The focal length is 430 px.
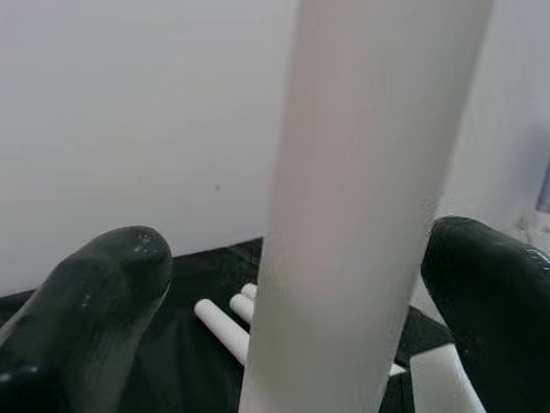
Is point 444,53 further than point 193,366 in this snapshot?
No

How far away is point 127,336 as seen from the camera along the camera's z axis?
0.071 meters

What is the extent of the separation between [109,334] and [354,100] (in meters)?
0.054

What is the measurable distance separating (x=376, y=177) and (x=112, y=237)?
54 millimetres

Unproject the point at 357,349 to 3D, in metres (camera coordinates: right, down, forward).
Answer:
(0.016, 0.028, 0.081)

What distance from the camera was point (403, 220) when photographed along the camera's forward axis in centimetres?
7.5

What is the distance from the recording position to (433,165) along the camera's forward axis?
0.073 meters

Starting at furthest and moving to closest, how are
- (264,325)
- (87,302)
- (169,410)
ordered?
(169,410) → (264,325) → (87,302)

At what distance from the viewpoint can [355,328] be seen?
0.262ft

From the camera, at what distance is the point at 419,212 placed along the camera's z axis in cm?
7.5

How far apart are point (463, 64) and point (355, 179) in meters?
0.025

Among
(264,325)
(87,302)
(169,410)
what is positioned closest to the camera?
(87,302)

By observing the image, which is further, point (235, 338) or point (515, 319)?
point (235, 338)

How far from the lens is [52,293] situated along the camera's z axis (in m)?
0.063

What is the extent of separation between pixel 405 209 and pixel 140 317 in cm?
5.3

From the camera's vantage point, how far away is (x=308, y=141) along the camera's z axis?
7.4cm

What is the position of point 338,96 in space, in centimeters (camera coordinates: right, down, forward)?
(1.1, -1.8, 7.0)

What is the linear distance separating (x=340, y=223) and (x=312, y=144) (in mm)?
15

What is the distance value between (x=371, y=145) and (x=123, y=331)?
0.053 m

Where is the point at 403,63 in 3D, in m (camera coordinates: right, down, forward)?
(0.020, -0.022, 0.066)

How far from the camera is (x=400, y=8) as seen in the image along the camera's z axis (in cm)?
6.4

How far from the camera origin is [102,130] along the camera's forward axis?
57.3 centimetres

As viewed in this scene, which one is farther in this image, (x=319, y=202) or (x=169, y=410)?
(x=169, y=410)
